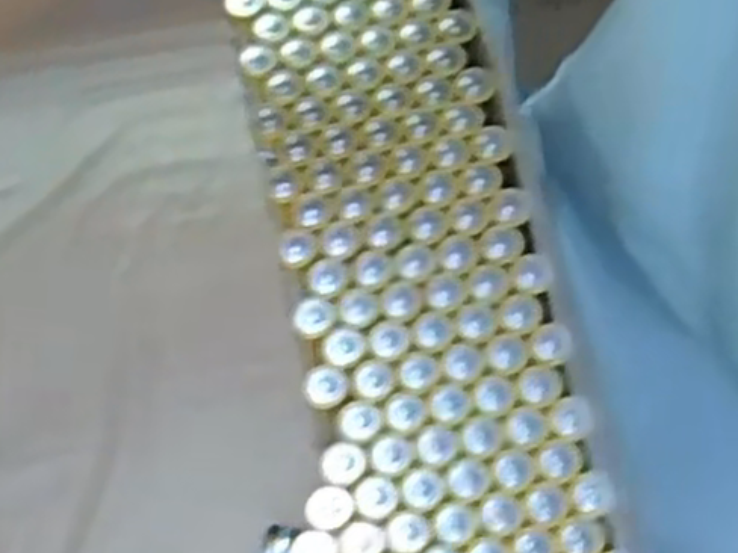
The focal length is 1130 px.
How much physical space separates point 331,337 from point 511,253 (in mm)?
65

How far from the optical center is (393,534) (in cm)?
32.9

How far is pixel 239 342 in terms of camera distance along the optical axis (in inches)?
15.89

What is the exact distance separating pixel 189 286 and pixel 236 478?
77mm

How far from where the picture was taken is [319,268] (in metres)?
0.363

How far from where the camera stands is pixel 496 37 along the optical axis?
399 millimetres

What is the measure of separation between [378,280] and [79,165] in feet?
0.463

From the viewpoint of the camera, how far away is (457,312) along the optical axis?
359mm

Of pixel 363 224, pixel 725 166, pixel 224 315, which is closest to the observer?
pixel 725 166

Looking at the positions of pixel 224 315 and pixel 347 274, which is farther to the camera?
pixel 224 315

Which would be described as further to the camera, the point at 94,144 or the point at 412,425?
the point at 94,144

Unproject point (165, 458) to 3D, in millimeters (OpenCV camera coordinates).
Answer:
(-70, 63, 386)

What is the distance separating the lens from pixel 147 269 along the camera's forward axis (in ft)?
1.378

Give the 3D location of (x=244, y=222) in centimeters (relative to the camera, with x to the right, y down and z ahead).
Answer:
(-4.6, -2.0, 42.3)

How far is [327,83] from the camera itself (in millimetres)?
394

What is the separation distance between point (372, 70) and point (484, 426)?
0.436 feet

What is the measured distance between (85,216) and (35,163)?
0.029 meters

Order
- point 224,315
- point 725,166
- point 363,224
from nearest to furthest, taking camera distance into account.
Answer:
point 725,166 < point 363,224 < point 224,315

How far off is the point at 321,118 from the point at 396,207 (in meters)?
0.042

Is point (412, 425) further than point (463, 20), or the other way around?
point (463, 20)

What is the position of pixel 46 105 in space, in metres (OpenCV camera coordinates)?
(-0.124, -0.065, 0.438)

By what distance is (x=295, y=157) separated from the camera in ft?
1.251

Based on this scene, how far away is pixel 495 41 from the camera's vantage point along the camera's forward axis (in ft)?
1.310
